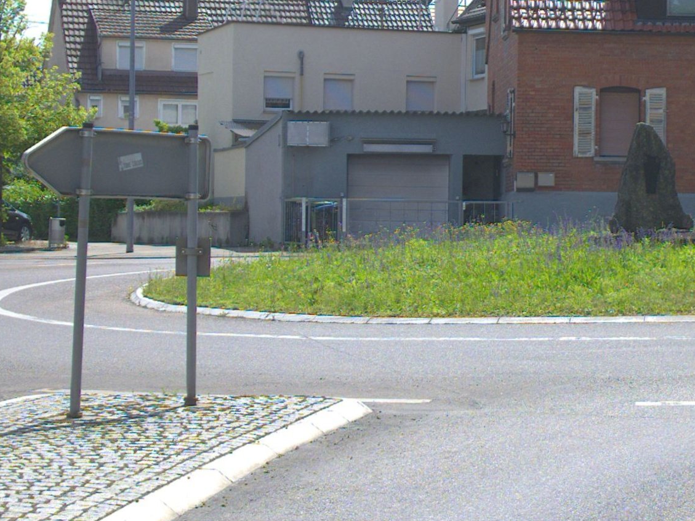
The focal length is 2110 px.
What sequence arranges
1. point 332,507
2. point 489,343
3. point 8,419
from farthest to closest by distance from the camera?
1. point 489,343
2. point 8,419
3. point 332,507

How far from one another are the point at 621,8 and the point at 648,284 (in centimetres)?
2260

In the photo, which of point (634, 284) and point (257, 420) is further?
point (634, 284)

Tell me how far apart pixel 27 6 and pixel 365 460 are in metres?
42.4

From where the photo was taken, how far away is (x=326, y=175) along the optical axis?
4793 centimetres

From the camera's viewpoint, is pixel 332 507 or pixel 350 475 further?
pixel 350 475

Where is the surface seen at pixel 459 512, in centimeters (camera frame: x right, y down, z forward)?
(51, 114, 959)

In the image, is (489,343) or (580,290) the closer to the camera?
(489,343)

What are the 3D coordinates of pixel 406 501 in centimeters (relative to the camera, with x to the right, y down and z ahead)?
(28, 113, 1001)

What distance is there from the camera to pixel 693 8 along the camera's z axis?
4583cm

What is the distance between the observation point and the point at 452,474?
1093cm

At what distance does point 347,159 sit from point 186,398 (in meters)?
34.3

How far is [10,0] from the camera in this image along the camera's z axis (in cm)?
5258

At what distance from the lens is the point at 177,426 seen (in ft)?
39.8

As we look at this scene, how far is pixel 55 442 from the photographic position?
11.4m

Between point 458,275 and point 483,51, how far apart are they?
34.9 metres

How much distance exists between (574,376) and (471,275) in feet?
29.5

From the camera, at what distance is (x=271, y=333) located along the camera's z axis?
21.5 m

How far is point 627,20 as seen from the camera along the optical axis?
45.4 m

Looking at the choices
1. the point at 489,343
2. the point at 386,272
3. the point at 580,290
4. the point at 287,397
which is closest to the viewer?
the point at 287,397

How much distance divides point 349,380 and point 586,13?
99.9ft

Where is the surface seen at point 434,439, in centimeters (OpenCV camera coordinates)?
(51, 103, 1227)

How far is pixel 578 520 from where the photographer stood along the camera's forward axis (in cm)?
939
